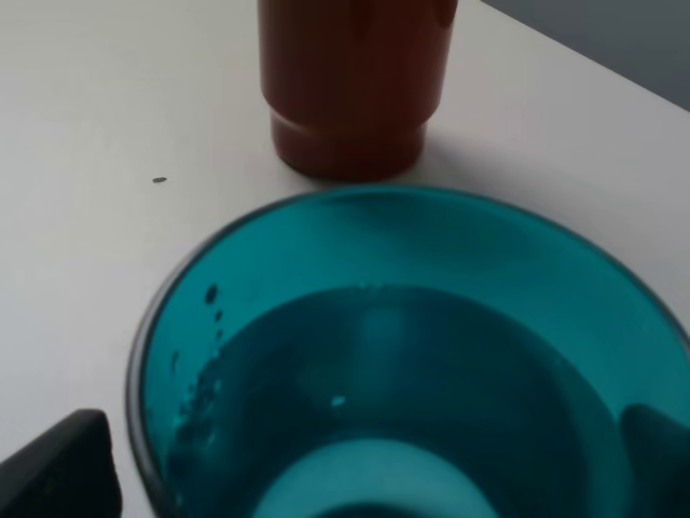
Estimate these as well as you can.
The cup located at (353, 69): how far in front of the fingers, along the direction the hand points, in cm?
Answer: about 15.1 cm
